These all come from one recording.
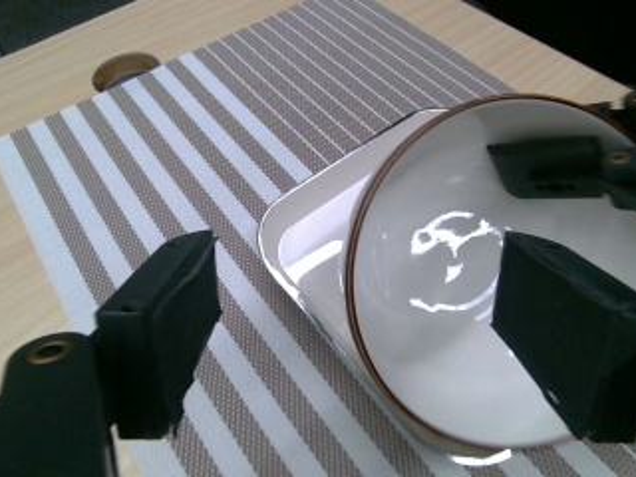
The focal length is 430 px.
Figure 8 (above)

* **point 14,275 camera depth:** 0.228m
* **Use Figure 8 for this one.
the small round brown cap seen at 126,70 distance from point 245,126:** 0.114m
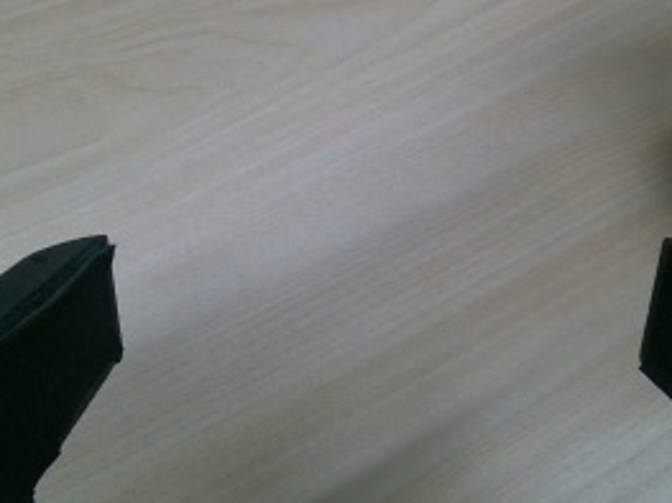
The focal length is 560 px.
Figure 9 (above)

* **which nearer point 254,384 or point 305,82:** point 254,384
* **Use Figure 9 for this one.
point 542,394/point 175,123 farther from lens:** point 175,123
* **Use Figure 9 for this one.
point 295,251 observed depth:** 0.154m
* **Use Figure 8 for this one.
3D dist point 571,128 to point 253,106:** 0.200m
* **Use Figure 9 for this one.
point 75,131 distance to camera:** 0.165m
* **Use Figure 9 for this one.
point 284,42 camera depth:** 0.185m
